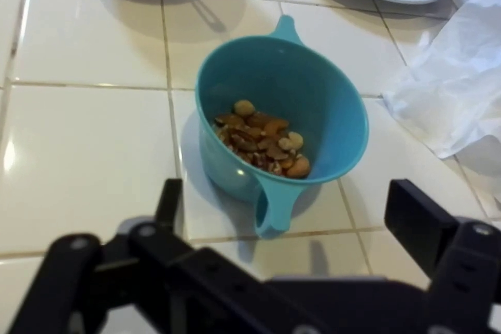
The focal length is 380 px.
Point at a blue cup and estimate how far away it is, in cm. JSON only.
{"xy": [334, 111], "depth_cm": 22.8}
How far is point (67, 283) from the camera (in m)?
0.092
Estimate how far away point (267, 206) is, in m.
0.173
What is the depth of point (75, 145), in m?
0.229
